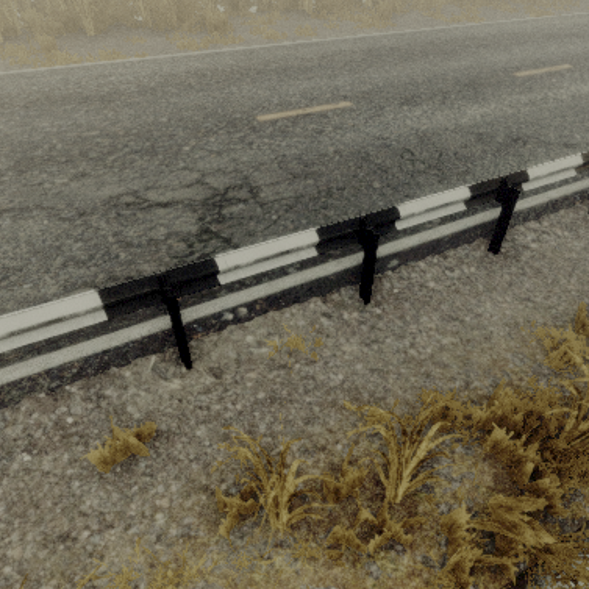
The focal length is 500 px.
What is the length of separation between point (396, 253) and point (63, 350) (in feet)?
12.1

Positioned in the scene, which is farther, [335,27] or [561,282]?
[335,27]

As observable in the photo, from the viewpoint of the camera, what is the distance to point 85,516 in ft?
12.2

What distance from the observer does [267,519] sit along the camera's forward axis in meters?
3.64

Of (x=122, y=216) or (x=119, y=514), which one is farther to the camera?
(x=122, y=216)

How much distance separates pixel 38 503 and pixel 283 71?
29.1 ft

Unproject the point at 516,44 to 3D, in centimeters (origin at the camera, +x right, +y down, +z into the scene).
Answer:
(537, -588, 1240)

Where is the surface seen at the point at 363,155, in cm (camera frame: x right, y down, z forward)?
(107, -200, 772)

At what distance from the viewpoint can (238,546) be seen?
349 cm

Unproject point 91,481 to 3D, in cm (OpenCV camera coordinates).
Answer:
(-156, 148, 393)

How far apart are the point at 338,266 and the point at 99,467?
3.23m

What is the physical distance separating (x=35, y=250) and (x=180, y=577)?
3.94 metres

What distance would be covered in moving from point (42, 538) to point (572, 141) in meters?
9.21

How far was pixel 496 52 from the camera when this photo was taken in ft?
38.7

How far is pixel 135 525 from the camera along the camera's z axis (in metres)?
3.64

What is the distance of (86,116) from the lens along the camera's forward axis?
8384 millimetres

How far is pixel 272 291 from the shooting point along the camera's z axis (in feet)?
17.9

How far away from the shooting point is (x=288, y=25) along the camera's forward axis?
13.6 meters

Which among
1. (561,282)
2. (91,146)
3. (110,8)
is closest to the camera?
(561,282)

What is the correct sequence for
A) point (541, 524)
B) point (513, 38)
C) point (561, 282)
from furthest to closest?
1. point (513, 38)
2. point (561, 282)
3. point (541, 524)

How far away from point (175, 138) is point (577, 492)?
692 cm

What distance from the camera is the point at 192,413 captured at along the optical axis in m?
4.42

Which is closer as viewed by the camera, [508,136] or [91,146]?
[91,146]
